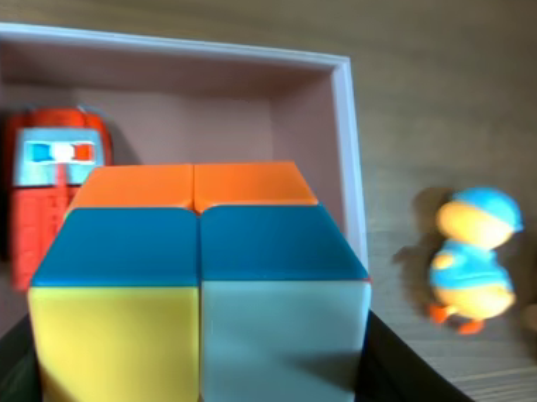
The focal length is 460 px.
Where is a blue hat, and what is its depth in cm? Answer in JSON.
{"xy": [484, 198], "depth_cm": 35.9}
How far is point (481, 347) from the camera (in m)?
0.387
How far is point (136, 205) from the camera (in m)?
0.087
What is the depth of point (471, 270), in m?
0.343
